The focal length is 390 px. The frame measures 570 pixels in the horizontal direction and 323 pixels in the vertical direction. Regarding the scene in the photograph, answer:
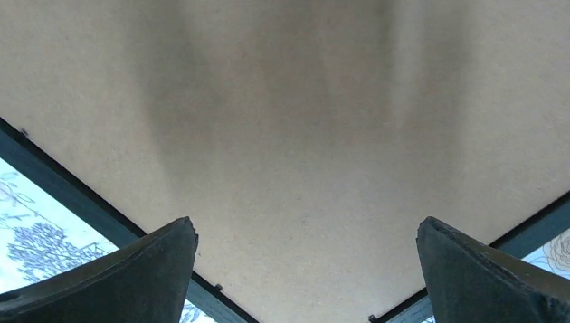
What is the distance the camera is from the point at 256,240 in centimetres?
22.2

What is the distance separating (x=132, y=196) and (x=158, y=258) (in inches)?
4.49

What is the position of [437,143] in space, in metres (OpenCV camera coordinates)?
(0.077, -0.009, 0.194)

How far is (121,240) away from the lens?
0.226 meters

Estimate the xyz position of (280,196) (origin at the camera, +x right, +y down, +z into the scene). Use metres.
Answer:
(-0.002, 0.019, 0.212)

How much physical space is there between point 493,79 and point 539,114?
30mm

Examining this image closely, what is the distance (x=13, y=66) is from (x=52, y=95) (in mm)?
21

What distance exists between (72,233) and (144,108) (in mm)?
103

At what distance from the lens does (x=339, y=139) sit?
0.648ft

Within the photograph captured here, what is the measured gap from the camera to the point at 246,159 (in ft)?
0.667

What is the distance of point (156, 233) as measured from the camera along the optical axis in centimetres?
12.5

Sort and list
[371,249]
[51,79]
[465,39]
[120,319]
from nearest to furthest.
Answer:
[120,319], [465,39], [51,79], [371,249]

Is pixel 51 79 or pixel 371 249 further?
pixel 371 249

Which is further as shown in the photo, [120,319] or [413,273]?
[413,273]

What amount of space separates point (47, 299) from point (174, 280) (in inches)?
2.11

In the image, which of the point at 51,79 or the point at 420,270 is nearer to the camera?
the point at 51,79

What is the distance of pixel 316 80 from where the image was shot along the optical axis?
18.5 cm

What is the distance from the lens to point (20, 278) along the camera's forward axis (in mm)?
260

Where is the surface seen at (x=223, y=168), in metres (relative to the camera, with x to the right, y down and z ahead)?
(-0.031, 0.004, 0.206)

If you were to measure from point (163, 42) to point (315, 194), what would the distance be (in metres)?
0.106

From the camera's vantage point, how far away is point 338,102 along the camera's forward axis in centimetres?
19.0

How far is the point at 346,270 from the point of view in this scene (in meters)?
0.229

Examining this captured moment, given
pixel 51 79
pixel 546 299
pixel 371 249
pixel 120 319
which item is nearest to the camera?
pixel 546 299
